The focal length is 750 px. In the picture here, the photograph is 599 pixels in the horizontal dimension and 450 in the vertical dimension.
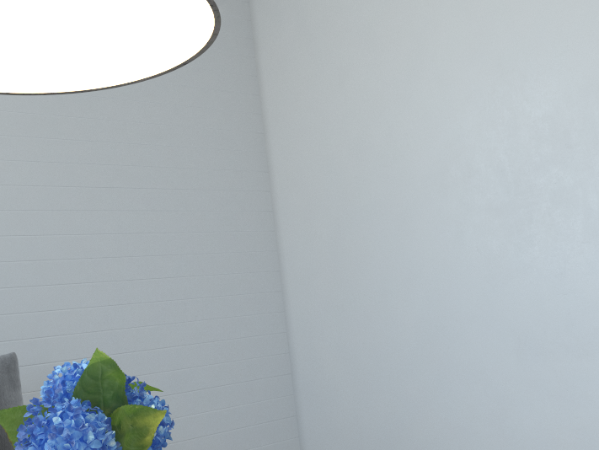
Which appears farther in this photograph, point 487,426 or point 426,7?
point 426,7

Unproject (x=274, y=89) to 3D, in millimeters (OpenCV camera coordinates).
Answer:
(-186, -992, 5474)

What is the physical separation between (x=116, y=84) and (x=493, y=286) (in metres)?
2.98

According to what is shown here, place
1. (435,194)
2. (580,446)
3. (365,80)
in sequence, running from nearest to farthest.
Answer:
(580,446)
(435,194)
(365,80)

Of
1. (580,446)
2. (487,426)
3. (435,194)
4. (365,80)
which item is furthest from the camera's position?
(365,80)

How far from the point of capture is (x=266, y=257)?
17.7 ft

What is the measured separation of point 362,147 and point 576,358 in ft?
6.10

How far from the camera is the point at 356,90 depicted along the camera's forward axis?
4.81m

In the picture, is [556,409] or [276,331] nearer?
[556,409]

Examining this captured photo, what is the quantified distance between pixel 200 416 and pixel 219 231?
1248 mm

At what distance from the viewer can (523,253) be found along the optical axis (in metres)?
3.88

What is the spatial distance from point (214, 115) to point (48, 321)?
6.17ft

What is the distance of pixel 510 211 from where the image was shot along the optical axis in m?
3.94

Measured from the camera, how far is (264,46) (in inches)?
219

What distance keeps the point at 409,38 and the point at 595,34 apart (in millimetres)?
1185

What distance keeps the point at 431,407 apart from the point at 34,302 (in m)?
2.38

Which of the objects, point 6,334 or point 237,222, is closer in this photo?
point 6,334

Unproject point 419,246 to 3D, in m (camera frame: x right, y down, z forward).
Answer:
(0.71, 0.13, 4.43)

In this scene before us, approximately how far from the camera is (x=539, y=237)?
381cm

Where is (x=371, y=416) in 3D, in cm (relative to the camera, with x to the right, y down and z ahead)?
(45, 121, 474)

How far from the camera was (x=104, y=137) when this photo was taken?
15.5 ft

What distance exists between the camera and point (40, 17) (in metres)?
1.46

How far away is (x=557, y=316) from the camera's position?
3.74m
